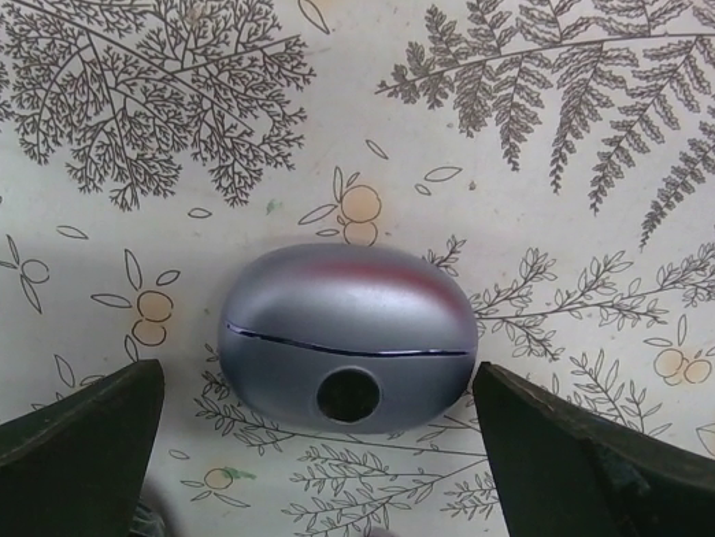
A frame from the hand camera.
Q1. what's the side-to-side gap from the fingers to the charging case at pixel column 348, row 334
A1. right: 0.7 cm

